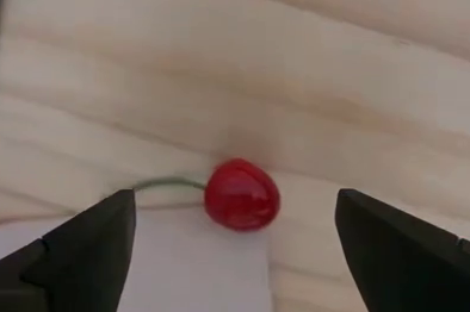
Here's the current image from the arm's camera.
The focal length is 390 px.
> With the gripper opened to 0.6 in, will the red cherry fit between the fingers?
No.
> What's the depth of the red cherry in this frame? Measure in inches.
5.2
